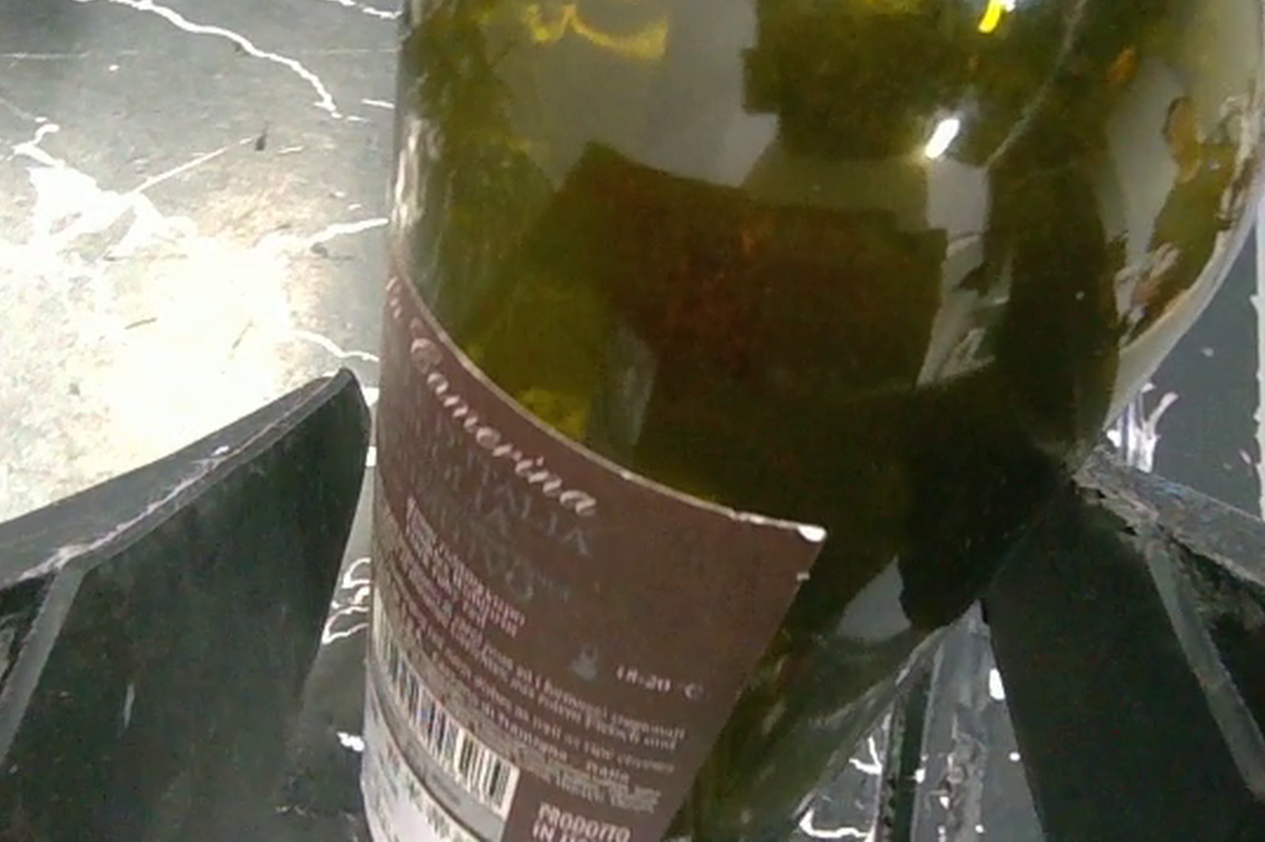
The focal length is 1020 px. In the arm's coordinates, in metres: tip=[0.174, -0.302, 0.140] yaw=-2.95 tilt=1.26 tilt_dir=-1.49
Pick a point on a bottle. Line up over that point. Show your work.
Bottle: pixel (842, 95)
Going straight down, the gripper lands at: (652, 408)
Gap right in the image ≈ -0.019 m (as if seen from straight overhead; perspective puts the point's pixel right of the landing spot)
Gap up in the image ≈ -0.003 m
Image right, in the arm's axes = (cos(yaw), sin(yaw)) = (cos(-2.95), sin(-2.95)) = (-0.982, -0.190)
Image up, in the arm's axes = (-sin(yaw), cos(yaw)) = (0.190, -0.982)
Move = gap right · image right + gap up · image up = -0.019 · (-0.982, -0.190) + (-0.003) · (0.190, -0.982) = (0.018, 0.007) m
Target = tip + move = (0.174, -0.302) + (0.018, 0.007) = (0.192, -0.295) m
Length of the move = √(0.018² + 0.007²) = 0.019 m
Lined up to begin with (within 0.02 m)? 0.019 < 0.02, so yes
